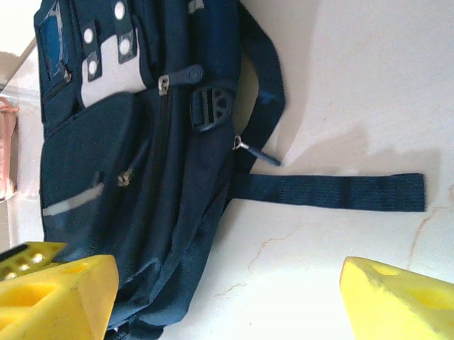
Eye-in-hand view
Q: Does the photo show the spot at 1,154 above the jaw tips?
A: Yes.
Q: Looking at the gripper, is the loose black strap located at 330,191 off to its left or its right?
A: Right for the loose black strap located at 330,191.
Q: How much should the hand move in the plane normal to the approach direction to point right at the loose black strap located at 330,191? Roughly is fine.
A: The gripper should go 8 cm to the right and 4 cm down.
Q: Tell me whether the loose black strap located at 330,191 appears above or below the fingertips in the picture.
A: The loose black strap located at 330,191 appears above the fingertips in the picture.
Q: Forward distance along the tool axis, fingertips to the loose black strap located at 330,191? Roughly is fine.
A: The loose black strap located at 330,191: 11 cm.
